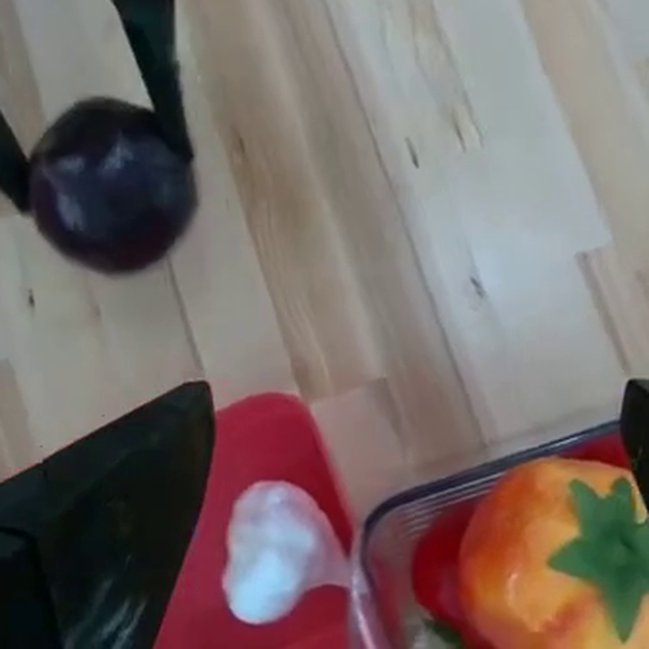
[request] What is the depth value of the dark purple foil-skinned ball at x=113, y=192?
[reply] Approx. 22.3 centimeters.
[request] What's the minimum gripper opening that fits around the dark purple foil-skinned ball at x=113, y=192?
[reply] Approx. 6.0 centimeters.
